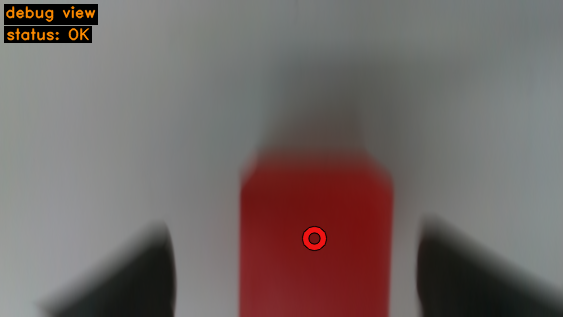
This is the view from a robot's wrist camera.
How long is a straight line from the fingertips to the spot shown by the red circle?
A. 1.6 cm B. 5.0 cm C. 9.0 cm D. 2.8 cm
A. 1.6 cm
